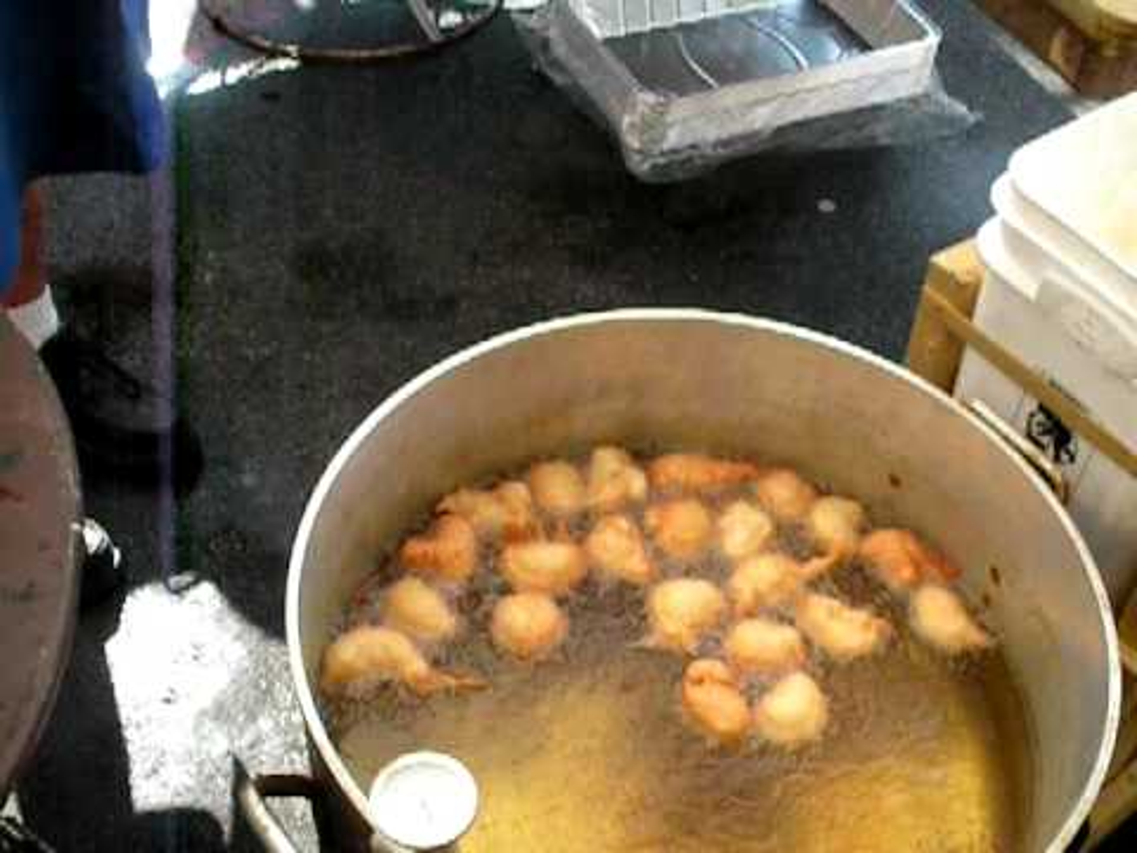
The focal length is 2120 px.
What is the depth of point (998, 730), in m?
1.597
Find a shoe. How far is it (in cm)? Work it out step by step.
Position in the image: (119, 418)
Edges: (43, 344), (193, 486)
Size in the image = sqrt((193 - 43)**2 + (486 - 344)**2) = 207 px
Actual size ~ 19.6 cm
Distance = focal length * actual size / size in the image = 2120 * 19.6 / 207 = 200.7 cm
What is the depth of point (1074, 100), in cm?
263.9
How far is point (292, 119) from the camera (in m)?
2.509
